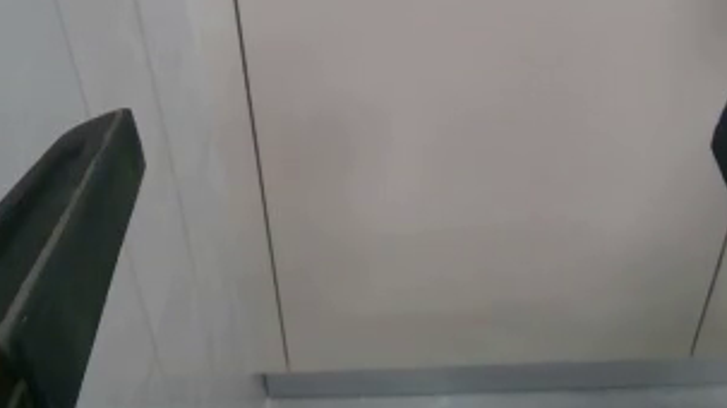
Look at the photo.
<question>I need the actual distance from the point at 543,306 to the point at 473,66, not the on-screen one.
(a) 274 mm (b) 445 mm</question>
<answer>(a)</answer>
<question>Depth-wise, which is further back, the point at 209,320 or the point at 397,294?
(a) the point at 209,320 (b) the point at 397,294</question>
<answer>(b)</answer>
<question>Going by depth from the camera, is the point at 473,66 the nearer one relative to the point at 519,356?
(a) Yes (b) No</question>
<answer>(a)</answer>
